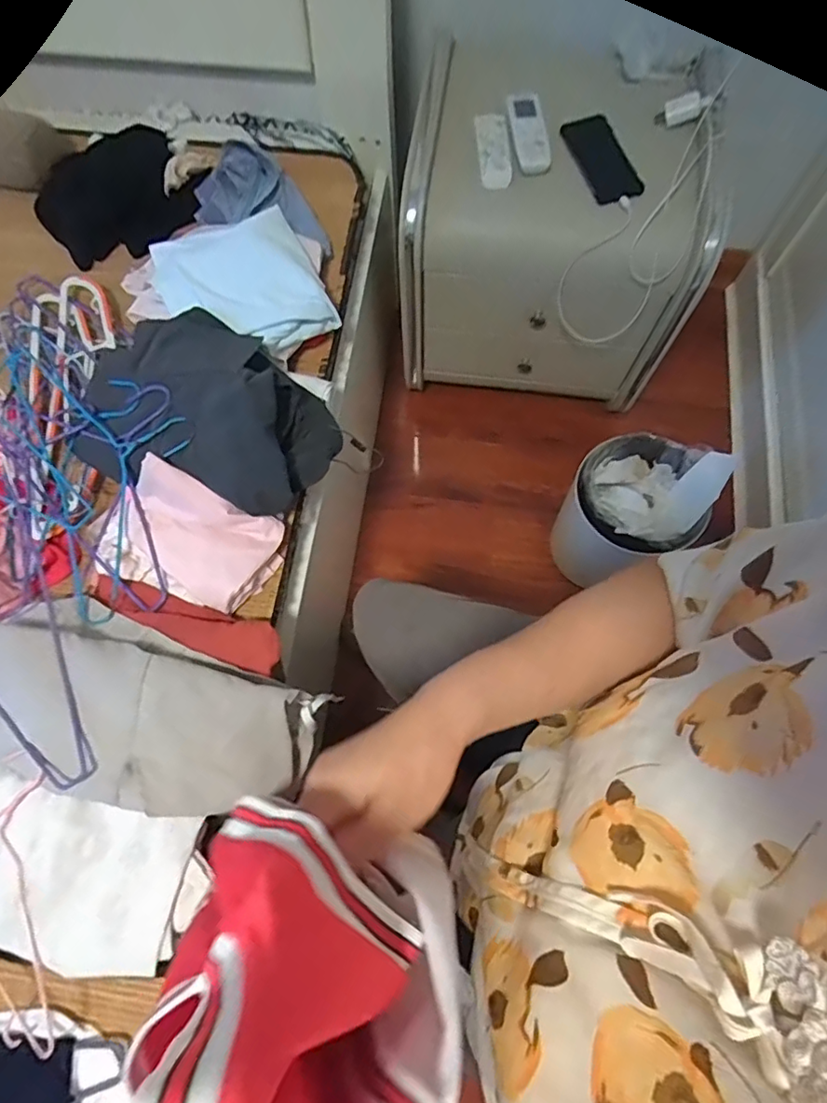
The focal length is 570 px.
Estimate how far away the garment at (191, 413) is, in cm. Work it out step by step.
Edges: (90, 378), (342, 446)
Actual span ≈ 32.7 cm
Span in the image = √((342 - 90)² + (446 - 378)²) = 261 px
Distance from the camera = focal length · actual span / span in the image = 570 · 32.7 / 261 = 71.4 cm
